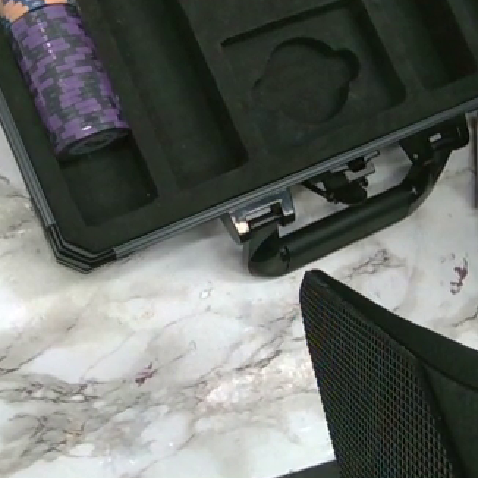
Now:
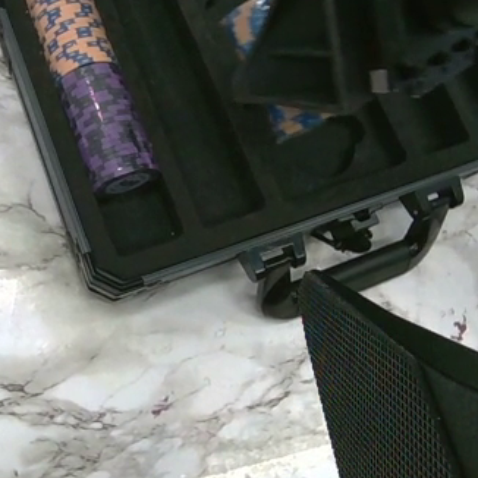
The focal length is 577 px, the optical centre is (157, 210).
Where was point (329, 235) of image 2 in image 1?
[320, 185]
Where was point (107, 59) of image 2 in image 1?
[62, 0]
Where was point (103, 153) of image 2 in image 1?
[62, 112]
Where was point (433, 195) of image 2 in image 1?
[435, 136]
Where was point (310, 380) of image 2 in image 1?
[302, 340]
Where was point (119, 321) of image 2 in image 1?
[96, 288]
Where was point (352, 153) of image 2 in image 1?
[346, 92]
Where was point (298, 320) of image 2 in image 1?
[288, 275]
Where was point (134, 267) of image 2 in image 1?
[104, 238]
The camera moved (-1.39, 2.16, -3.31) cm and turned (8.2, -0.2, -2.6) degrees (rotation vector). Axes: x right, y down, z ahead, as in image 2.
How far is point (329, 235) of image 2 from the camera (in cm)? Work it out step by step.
Match in image 1: (320, 185)
Lens distortion: small
With the camera's turn undone = (320, 185) rotated by (-8.2, 0.2, 2.6) degrees = (322, 275)
Shift in y = 275 - 235 = 40 px
Pixels from centre = 275 - 210 = 65 px
Depth = (focal length * move down - pixels from centre * move ahead) / shift = (577 * 2.16 - 65 * (-3.31)) / 40 = (1246.32 - (-215.15)) / 40 = 1461.47 / 40 = 36.5 cm
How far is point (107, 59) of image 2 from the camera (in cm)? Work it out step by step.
Match in image 1: (62, 0)
Lens distortion: small
With the camera's turn undone = (62, 0) rotated by (-8.2, 0.2, 2.6) degrees = (75, 86)
Shift in x = 75 - 107 = -32 px
Pixels from centre = 75 - 157 = -82 px
Depth = (focal length * move right - pixels from centre * move ahead) / shift = (577 * (-1.39) - (-82) * (-3.31)) / (-32) = (-802.03 - 271.42) / (-32) = -1073.45 / (-32) = 33.5 cm
